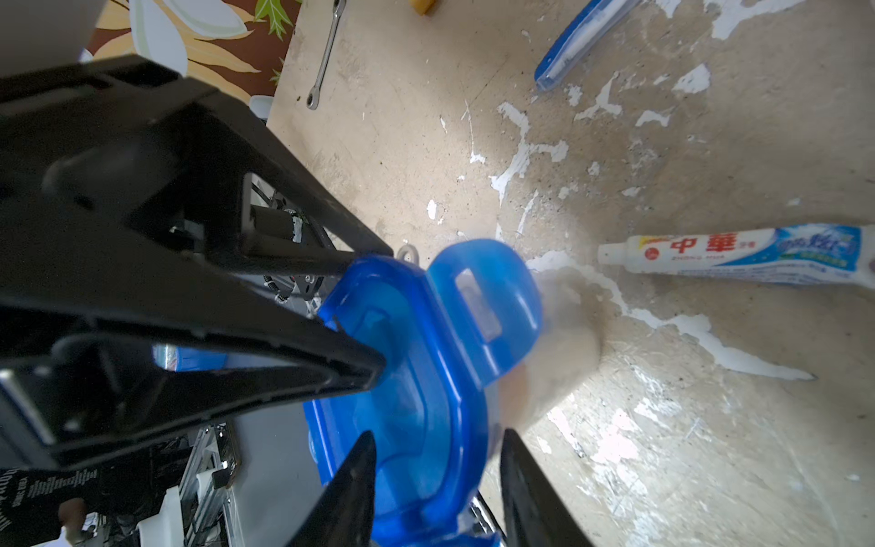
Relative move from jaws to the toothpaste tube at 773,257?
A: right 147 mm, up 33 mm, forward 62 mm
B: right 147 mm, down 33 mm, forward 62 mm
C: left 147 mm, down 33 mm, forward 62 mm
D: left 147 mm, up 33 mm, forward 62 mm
A
